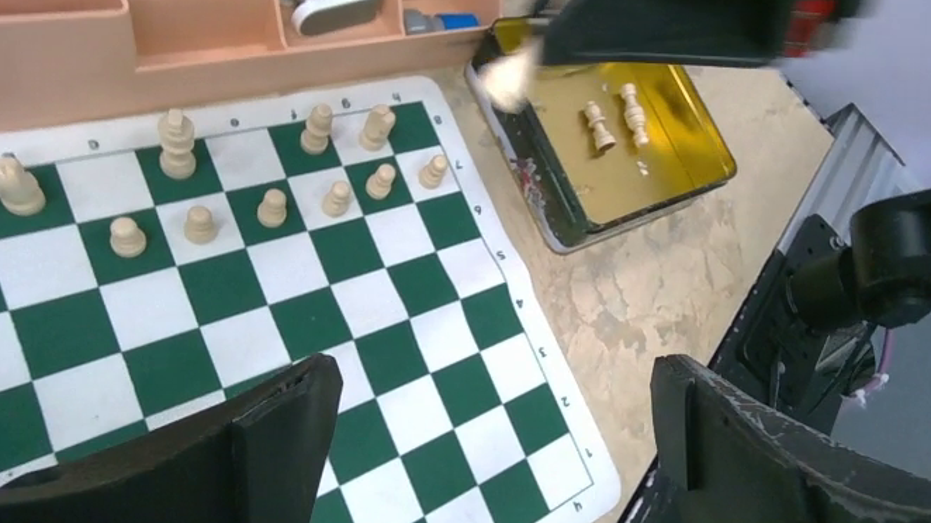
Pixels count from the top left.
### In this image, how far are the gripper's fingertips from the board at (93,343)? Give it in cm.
26.5 centimetres

